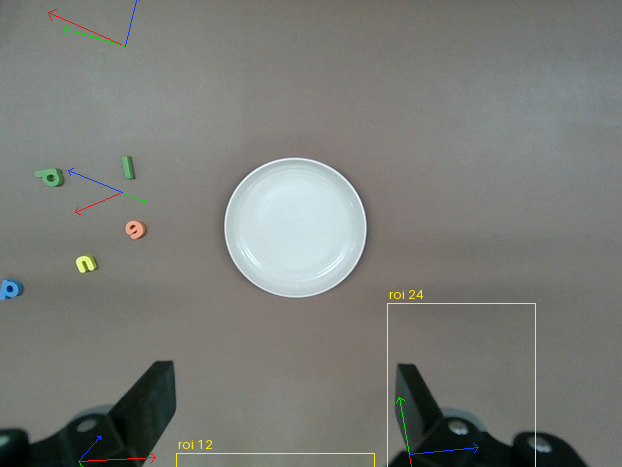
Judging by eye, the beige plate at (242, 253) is 54.4 cm from the camera.
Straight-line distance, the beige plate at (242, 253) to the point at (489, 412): 47.4 cm.
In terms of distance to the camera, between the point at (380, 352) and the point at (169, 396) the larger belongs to the point at (380, 352).
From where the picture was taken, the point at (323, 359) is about 59.1 cm away.
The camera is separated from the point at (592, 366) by 59.1 cm.
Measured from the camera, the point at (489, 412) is 60.9 cm away.
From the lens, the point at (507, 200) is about 54.0 cm away.
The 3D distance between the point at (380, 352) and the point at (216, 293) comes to 27.0 cm.
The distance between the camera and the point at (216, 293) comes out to 56.9 cm.
